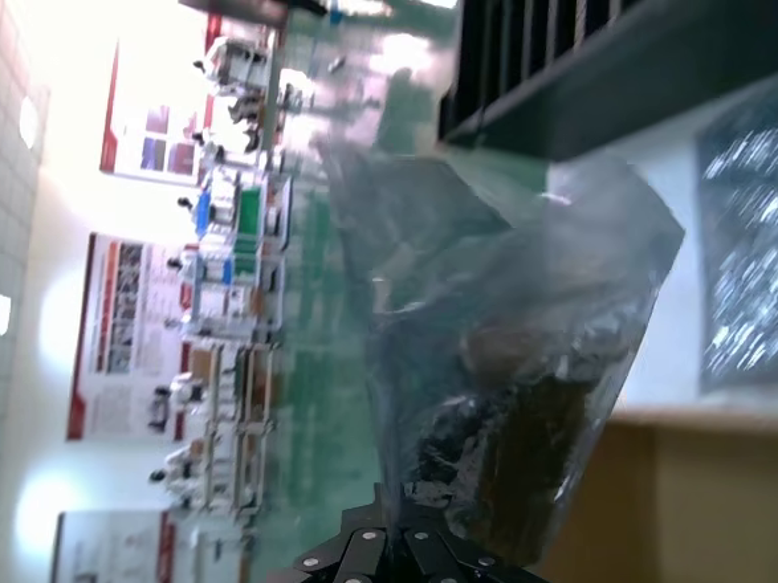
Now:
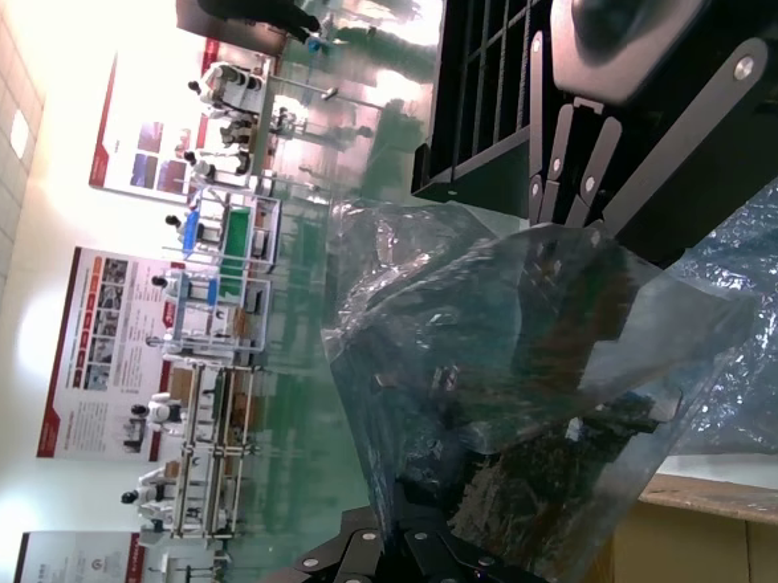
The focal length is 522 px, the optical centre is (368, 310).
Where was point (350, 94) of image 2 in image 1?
[357, 64]
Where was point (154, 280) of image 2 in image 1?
[169, 263]
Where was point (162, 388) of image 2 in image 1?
[183, 369]
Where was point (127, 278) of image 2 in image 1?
[143, 262]
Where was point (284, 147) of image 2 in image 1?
[292, 124]
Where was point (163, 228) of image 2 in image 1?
[176, 210]
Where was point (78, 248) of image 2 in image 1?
[93, 234]
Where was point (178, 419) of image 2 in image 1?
[200, 399]
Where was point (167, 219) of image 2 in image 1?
[179, 201]
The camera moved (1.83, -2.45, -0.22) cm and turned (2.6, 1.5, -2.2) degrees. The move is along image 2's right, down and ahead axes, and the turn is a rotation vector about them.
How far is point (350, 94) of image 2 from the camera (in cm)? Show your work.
Same point in image 1: (357, 64)
Lens distortion: small
With the camera's turn undone = (357, 64) rotated by (-2.6, -1.5, 2.2) degrees = (352, 92)
Parallax in x = 352 − 350 = 2 px, too small to triangulate
Estimated depth ≈ 427.2 cm
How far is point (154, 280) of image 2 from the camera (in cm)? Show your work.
Same point in image 1: (169, 263)
Lens distortion: small
With the camera's turn undone = (169, 263) rotated by (-2.6, -1.5, 2.2) degrees = (155, 279)
Parallax in x = 155 − 154 = 1 px, too small to triangulate
Estimated depth ≈ 625.3 cm
